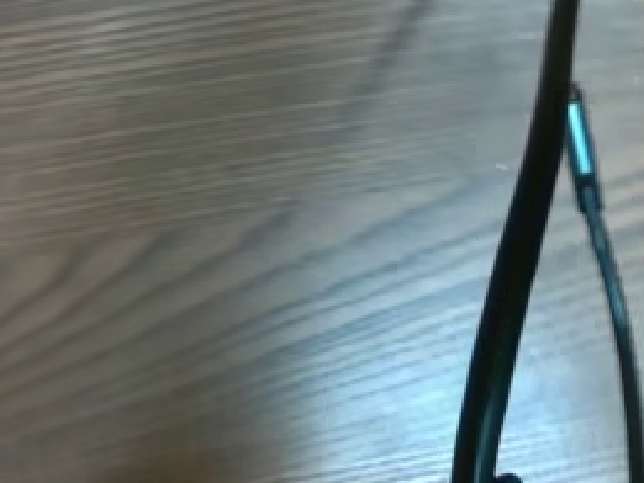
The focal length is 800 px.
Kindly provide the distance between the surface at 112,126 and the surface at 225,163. That's roughly 4.1 centimetres.
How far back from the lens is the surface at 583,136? Roughly 29.5 centimetres.
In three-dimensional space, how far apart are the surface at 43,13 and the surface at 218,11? They're about 5.8 centimetres apart.
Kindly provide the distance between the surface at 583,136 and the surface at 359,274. Close to 10.4 centimetres.
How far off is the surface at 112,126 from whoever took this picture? 30.8 centimetres.
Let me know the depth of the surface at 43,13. About 29.5 centimetres.
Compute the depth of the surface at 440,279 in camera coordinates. 32.2 centimetres from the camera.
